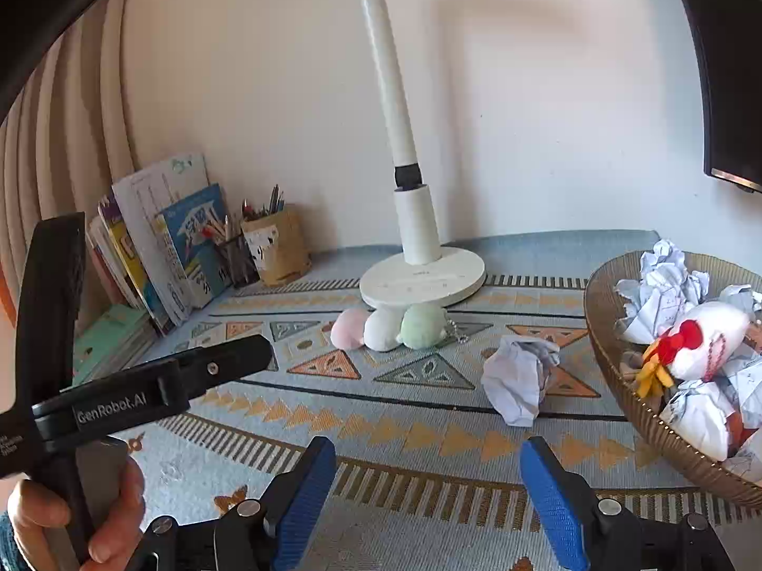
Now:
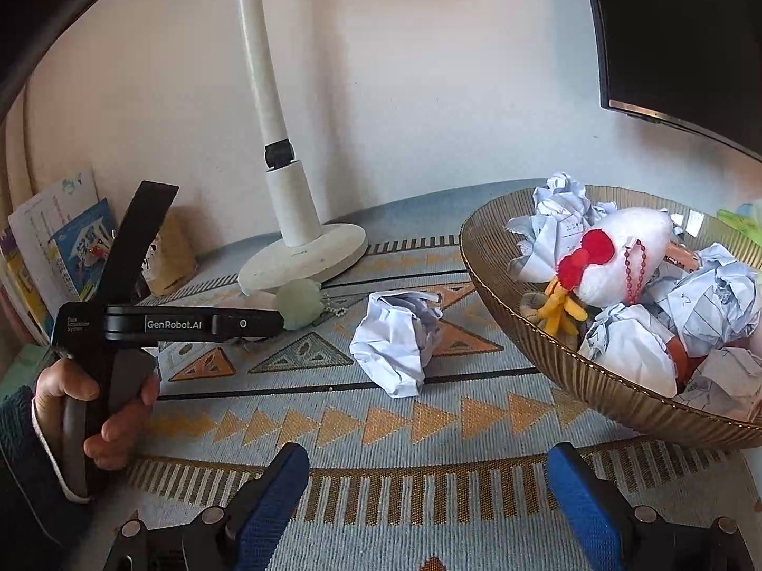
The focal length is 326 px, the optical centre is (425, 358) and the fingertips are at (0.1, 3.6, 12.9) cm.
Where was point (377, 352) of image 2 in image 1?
[505, 387]
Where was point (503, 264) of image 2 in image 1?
[610, 322]
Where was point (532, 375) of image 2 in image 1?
[621, 423]
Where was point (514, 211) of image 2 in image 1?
[623, 273]
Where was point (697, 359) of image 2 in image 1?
[749, 431]
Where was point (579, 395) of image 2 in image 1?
[656, 448]
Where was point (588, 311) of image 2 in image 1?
[674, 381]
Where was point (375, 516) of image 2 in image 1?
[484, 519]
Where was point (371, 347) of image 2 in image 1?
[500, 382]
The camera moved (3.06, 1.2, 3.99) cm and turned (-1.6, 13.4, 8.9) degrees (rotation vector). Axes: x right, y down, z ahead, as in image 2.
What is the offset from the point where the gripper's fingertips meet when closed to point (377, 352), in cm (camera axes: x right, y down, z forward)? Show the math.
In image 1: (505, 387)
Lens distortion: small
Corrected for the turn = (505, 387) rotated by (1.6, -13.4, -8.9) degrees = (430, 371)
Parallax in x = 430 - 377 = 53 px
Pixels from centre = 430 - 425 = 5 px
Depth = (focal length * move right - pixels from centre * move ahead) / parallax = (326 * 3.06 - 5 * 3.99) / 53 = (997.56 - 19.95) / 53 = 977.61 / 53 = 18.4 cm
Right of the camera = (x - centre x) * depth / focal length = (377 - 425) * 18.4 / 326 = -2.7 cm
Down from the camera = (y - centre y) * depth / focal length = (352 - 358) * 18.4 / 326 = -0.3 cm
Offset = (right, down, depth) - fingertips = (-2.7, -0.3, 18.4) - (0.1, 3.6, 12.9) = (-2.8, -3.9, 5.5) cm
If I closed now, would that point be between the fingertips? no
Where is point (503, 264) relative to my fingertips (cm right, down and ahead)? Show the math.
In image 1: (610, 322)
Lens distortion: significant, but it mostly cancels in the depth
Corrected for the turn = (610, 322) rotated by (1.6, -13.4, -8.9) degrees = (513, 296)
Parallax in y = 296 - 264 = 32 px
Pixels from centre = 296 - 358 = -62 px
Depth = (focal length * move down - pixels from centre * move ahead) / parallax = (326 * 1.2 - (-62) * 3.99) / 32 = (391.2 - (-247.38)) / 32 = 638.58 / 32 = 20.0 cm
Right of the camera ≈ 5.0 cm
Down from the camera ≈ -6.0 cm
Offset = (right, down, depth) - fingertips = (5.0, -6.0, 20.0) - (0.1, 3.6, 12.9) = (4.9, -9.6, 7.1) cm
If I closed now, would that point be between the fingertips? no
